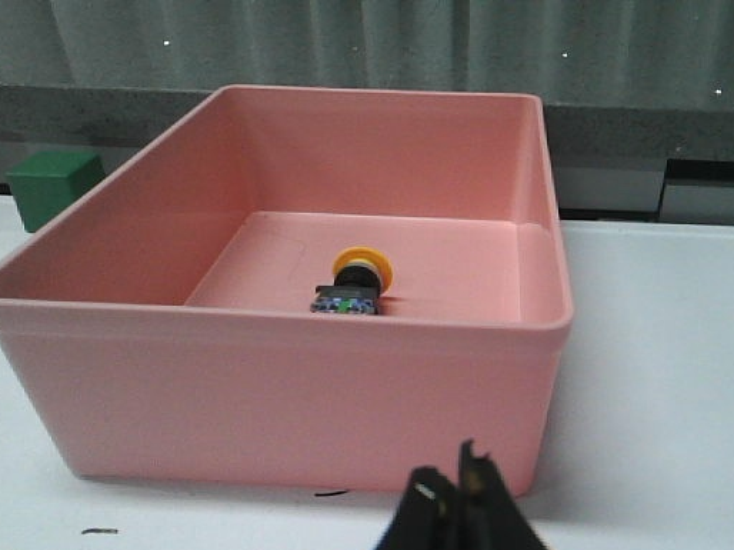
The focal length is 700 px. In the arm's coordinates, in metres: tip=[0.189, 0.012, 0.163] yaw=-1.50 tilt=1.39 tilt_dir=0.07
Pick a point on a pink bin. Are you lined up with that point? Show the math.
Pink bin: at (297, 357)
Where the gripper would land, going straight down: below the image
Error right in the image ~ -0.062 m
Error up in the image ~ 0.149 m
Image right, in the arm's axes = (cos(yaw), sin(yaw)) = (cos(-1.50), sin(-1.50)) = (0.071, -0.997)
Image up, in the arm's axes = (-sin(yaw), cos(yaw)) = (0.997, 0.071)
Move = error right * image right + error up * image up = -0.062 * (0.071, -0.997) + 0.149 * (0.997, 0.071) = (0.144, 0.072) m
Goal = tip + move = (0.189, 0.012) + (0.144, 0.072) = (0.333, 0.084) m
Distance to move = sqrt(0.144**2 + 0.072**2) = 0.161 m
Lined up (within 0.02 m)? 0.161 >= 0.02, so no
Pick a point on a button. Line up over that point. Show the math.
Button: at (353, 283)
Where the gripper would land, going straight down: below the image
Error right in the image ~ -0.059 m
Error up in the image ~ 0.296 m
Image right, in the arm's axes = (cos(yaw), sin(yaw)) = (cos(-1.50), sin(-1.50)) = (0.071, -0.997)
Image up, in the arm's axes = (-sin(yaw), cos(yaw)) = (0.997, 0.071)
Move = error right * image right + error up * image up = -0.059 * (0.071, -0.997) + 0.296 * (0.997, 0.071) = (0.291, 0.080) m
Goal = tip + move = (0.189, 0.012) + (0.291, 0.080) = (0.480, 0.092) m
Distance to move = sqrt(0.291**2 + 0.080**2) = 0.302 m
Already lined up (within 0.02 m)? 0.302 >= 0.02, so no
